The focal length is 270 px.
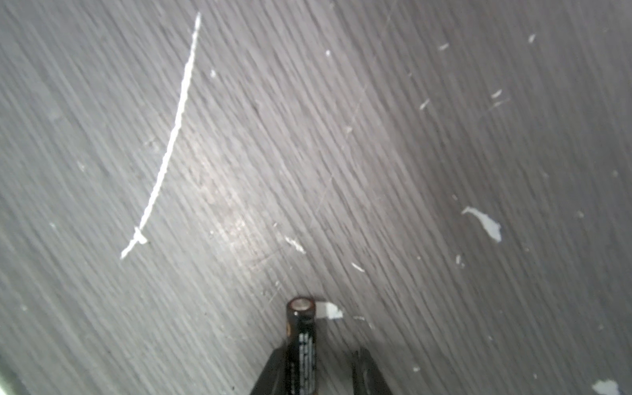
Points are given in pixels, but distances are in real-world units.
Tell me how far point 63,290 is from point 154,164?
56 mm

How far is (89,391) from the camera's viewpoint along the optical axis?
10.1 centimetres

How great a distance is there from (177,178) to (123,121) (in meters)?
0.02

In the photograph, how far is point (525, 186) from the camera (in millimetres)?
85

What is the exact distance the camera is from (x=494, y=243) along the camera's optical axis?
87 mm

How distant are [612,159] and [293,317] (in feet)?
0.37

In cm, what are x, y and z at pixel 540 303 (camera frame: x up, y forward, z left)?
(-3.4, 8.9, -7.8)

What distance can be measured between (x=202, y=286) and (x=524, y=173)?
0.11 metres

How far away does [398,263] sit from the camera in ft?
0.29

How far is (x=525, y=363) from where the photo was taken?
0.299 feet

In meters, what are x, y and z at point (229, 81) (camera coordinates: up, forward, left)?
(0.034, 0.087, 0.027)

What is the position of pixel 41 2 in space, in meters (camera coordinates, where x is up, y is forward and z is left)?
(0.057, 0.087, 0.085)

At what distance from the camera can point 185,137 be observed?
8.9 centimetres

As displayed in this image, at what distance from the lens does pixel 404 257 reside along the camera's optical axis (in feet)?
0.29

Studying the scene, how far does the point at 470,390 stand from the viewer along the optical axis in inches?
3.67

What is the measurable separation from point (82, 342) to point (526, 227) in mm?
163

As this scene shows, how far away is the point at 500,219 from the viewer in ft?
0.28

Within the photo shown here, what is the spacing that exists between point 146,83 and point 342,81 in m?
0.06
